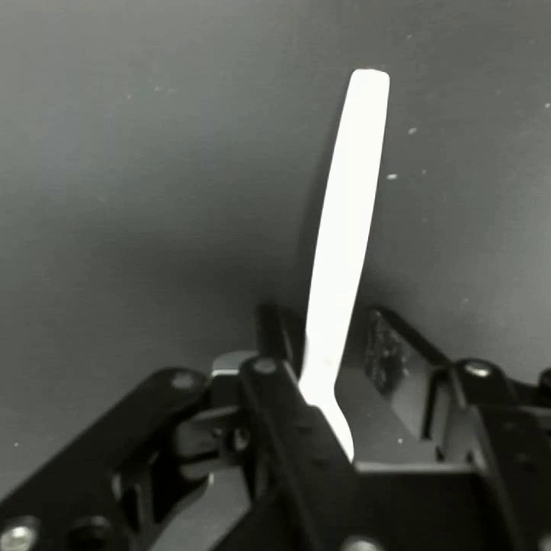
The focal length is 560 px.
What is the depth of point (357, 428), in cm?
18.6
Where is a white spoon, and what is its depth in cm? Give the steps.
Location: (348, 200)
Edges: (313, 260), (363, 265)
Span in pixels = sqrt((363 - 313)**2 + (265 - 260)**2) = 50 px
True span ~ 1.4 cm
Distance from the camera = focal length * true span / span in pixels = 560 * 1.4 / 50 = 15.7 cm
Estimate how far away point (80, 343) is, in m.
0.183
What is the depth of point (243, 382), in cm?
12.1
